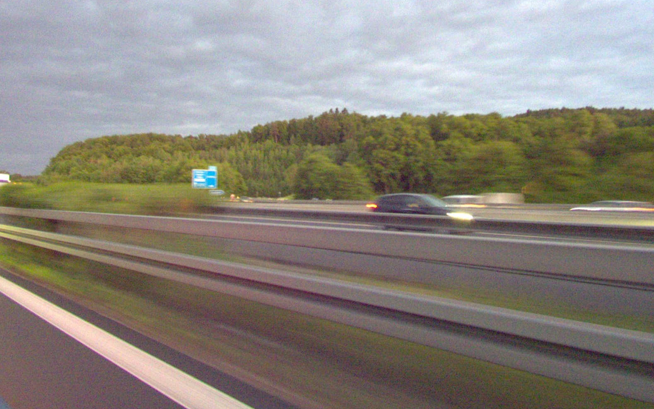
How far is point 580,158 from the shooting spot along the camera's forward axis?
47.2 metres

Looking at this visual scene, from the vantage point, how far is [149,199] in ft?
27.9

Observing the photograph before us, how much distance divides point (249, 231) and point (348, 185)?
204ft

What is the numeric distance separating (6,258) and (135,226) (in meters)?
5.00

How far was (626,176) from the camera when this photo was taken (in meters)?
44.8

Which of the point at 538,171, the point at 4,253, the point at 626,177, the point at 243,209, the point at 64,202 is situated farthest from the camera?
the point at 538,171

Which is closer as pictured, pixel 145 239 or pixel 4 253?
pixel 145 239

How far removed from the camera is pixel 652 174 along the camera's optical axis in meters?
44.1

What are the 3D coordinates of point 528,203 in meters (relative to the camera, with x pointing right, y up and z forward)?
(18.71, 0.16, 39.22)

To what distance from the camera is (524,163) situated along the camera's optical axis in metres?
54.4

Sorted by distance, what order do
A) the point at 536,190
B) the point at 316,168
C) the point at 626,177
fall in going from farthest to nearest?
the point at 316,168, the point at 536,190, the point at 626,177

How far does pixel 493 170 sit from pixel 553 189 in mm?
7285

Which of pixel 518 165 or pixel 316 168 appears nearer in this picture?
pixel 518 165

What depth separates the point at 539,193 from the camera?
49.7 m

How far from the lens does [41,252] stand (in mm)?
10314

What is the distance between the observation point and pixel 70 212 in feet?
24.8

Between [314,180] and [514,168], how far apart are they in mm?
34855

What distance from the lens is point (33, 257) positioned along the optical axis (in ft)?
31.8

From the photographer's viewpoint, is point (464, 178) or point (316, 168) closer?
point (464, 178)

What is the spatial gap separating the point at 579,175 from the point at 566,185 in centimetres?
529

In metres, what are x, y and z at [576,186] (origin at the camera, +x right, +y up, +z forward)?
(27.88, 2.04, 47.22)

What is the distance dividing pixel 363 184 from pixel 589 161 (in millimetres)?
32049

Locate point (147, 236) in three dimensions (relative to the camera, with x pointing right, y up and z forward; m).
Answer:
(-3.74, -0.65, 8.49)
